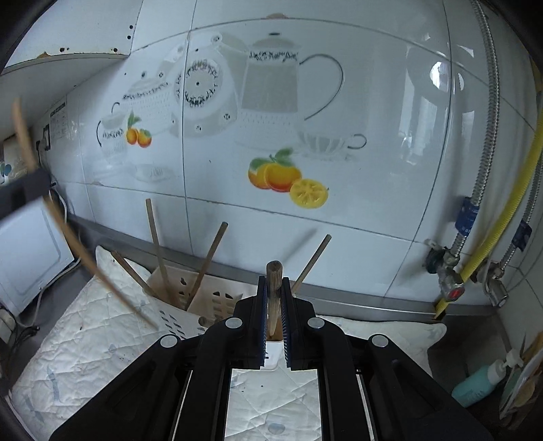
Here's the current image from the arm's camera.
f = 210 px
Operator: What is the distance between the camera and the spot at pixel (385, 243), in m?
Robot: 0.251m.
Operator: What's the length of the vector from the white slotted holder at (210, 305) to the spot at pixel (313, 145), in m?
Robot: 0.265m.
Operator: how far away is the white slotted holder at (210, 305) from the camera in this shot
Report lengths in m.
Robot: 0.296m.
Operator: Does the spot at pixel (172, 120) appear closer to the camera than the spot at pixel (374, 301) in this picture? (Y/N)
Robot: Y.
Operator: does the spot at pixel (399, 199) sit further than 0.5m away from the lens
(Y/N)
Robot: N.
Operator: When you look at this picture and think about how far things are from the camera, which would you say is nearer, the spot at pixel (313, 145) or the spot at pixel (388, 324)?
Robot: The spot at pixel (313, 145).
